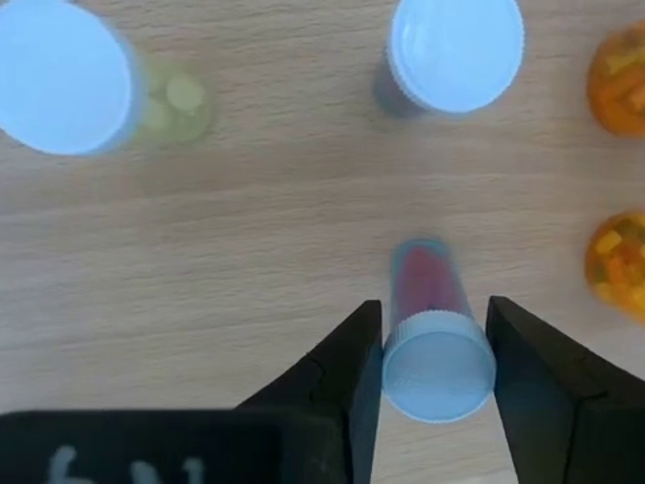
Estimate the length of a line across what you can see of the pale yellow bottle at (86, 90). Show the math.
True span ≈ 2.4 cm
Endpoints: (55, 154), (116, 31)
Apparent span = √((116 − 55)² + (154 − 31)²) = 137 px
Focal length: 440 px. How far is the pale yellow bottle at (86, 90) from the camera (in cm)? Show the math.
Depth = focal length × true span ÷ apparent span = 440 × 2.4 ÷ 137 = 7.7 cm
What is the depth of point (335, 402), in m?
0.07
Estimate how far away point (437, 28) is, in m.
0.08
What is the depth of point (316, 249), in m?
0.15
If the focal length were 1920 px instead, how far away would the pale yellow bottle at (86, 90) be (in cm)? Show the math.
Depth = focal length × true span ÷ apparent span = 1920 × 2.4 ÷ 137 = 33.6 cm
